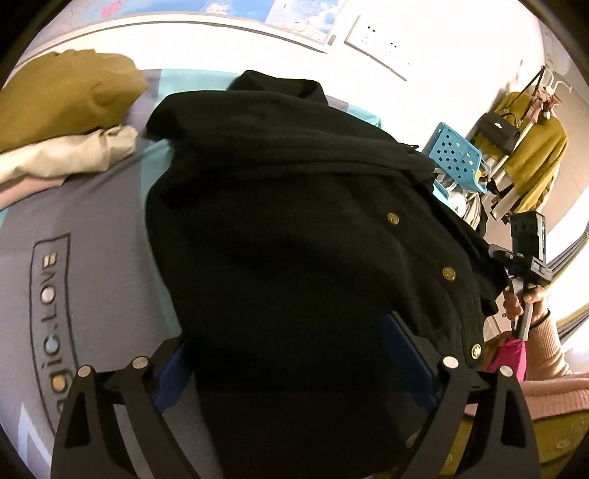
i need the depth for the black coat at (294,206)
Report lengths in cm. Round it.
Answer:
16 cm
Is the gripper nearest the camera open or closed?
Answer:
It is open, with its two jaws spread apart.
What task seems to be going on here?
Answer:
Someone seems to be using hand-held grippers to fold or arrange a black garment on a bed.
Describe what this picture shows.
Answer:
A black garment with buttons lies spread on a grey and teal patterned surface, with folded clothes at the left, an open gripper in front, and a person holding another gripper at the right near some hanging clothes and a blue basket.
